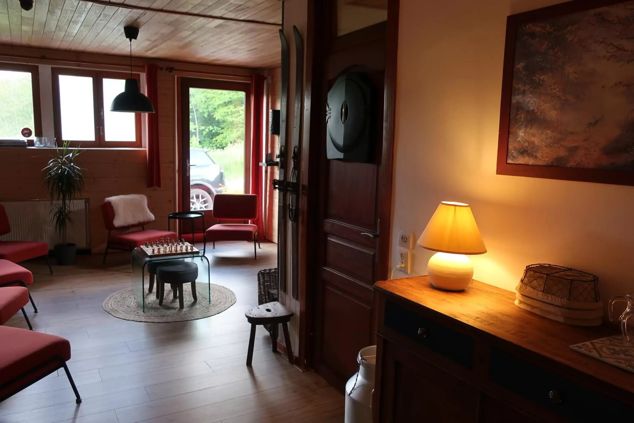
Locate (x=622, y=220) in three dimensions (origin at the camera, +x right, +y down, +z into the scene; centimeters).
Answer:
(96, 3, 151)

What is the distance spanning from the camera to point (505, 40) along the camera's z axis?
1.82 m

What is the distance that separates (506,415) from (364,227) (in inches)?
55.6

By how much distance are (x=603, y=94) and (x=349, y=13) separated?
1.70 meters

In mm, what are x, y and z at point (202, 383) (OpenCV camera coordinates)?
(-718, 1083, 3025)

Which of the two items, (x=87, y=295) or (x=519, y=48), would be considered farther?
(x=87, y=295)

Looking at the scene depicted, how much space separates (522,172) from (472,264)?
15.9 inches

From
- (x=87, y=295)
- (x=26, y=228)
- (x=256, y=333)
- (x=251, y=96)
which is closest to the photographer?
(x=256, y=333)

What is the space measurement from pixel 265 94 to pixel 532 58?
5671 mm

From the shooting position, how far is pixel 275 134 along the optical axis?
4141mm

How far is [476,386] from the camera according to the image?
1.53 m

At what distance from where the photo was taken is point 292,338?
11.2 ft

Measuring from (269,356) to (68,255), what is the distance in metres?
3.46

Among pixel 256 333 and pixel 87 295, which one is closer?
pixel 256 333

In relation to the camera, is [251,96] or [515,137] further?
[251,96]

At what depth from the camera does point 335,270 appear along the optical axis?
3.01 m

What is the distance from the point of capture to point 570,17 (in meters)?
1.60

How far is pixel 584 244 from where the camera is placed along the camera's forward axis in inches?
63.6

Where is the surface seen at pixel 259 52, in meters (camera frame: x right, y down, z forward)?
(-0.68, -1.89, 5.70)

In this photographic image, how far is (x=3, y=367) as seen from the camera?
229cm

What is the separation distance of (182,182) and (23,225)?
2.04 meters

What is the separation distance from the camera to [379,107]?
2.53 metres

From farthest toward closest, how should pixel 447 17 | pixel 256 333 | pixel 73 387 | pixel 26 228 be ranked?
1. pixel 26 228
2. pixel 256 333
3. pixel 73 387
4. pixel 447 17
